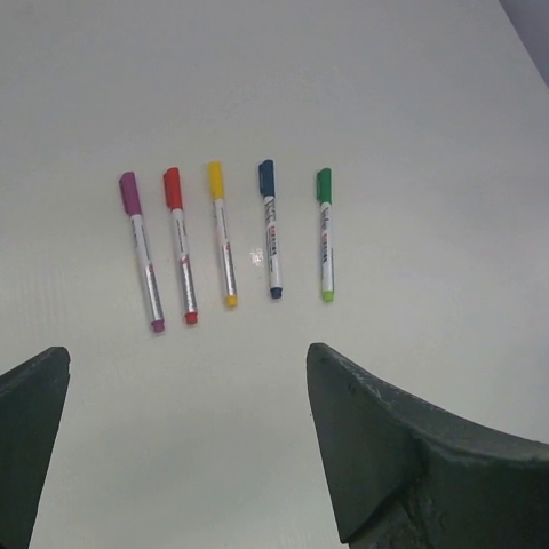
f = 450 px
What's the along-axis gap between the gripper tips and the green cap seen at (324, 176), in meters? 0.301 m
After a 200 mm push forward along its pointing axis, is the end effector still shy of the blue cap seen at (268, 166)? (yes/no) yes
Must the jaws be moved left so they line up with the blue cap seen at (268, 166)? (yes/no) no
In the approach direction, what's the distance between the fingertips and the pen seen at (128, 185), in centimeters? 23.3 cm
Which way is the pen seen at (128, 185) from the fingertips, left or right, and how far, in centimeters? left 6.1 cm
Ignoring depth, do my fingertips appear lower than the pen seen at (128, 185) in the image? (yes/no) yes
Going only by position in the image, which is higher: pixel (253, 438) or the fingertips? the fingertips
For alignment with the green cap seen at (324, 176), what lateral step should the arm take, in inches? right 4.9 in
